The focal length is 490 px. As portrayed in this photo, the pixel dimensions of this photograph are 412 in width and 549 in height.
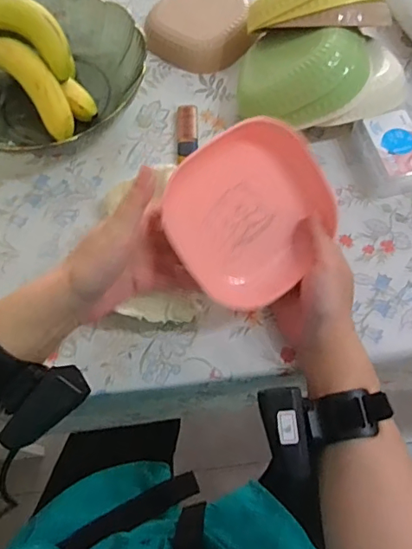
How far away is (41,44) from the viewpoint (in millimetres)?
535

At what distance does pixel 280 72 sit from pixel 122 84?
20.7cm

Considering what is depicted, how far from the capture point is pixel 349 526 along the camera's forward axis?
0.367 metres

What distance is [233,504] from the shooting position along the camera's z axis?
0.621 metres

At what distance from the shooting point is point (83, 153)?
569mm

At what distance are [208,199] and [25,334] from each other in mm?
179

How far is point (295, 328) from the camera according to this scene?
16.80 inches

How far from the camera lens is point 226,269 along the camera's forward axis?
0.423m

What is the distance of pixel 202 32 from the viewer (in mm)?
602

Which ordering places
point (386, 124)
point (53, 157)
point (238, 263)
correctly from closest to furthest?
point (238, 263) < point (386, 124) < point (53, 157)

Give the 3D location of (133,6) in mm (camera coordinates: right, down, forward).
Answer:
(-100, -372, 669)

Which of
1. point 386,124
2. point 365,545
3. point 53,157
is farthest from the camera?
point 53,157

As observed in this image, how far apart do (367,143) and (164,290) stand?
0.881 feet

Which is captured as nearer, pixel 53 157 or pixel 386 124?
pixel 386 124

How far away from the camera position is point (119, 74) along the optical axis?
603 millimetres

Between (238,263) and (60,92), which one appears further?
(60,92)

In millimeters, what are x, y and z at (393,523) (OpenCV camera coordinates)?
(133, 176, 349)

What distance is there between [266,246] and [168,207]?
0.341 feet

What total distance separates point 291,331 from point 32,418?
222mm

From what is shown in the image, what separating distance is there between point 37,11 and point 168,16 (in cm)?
16.1

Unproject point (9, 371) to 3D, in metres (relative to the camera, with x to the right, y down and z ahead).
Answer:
(-0.144, 0.071, 0.363)

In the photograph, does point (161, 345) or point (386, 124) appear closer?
point (161, 345)

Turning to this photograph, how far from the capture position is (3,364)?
0.360 meters
